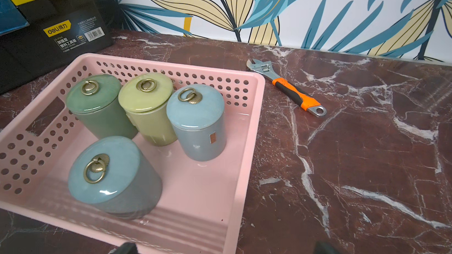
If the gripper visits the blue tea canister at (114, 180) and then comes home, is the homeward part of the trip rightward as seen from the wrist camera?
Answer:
Yes
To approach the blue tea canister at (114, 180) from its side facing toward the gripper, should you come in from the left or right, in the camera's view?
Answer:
Right
